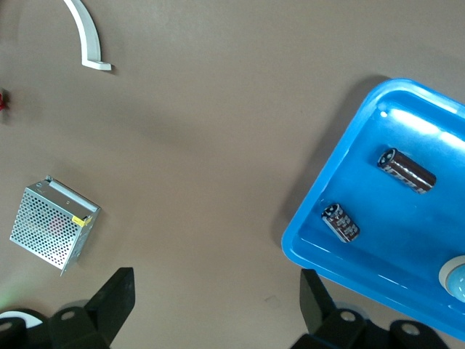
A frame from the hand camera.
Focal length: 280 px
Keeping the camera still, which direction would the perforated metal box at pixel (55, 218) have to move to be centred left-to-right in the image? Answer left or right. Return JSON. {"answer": "right"}
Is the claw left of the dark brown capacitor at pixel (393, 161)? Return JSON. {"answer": true}
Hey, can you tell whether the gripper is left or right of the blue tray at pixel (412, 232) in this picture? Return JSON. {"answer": "left"}
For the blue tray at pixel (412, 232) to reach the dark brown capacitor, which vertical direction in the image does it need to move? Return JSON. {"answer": "up"}
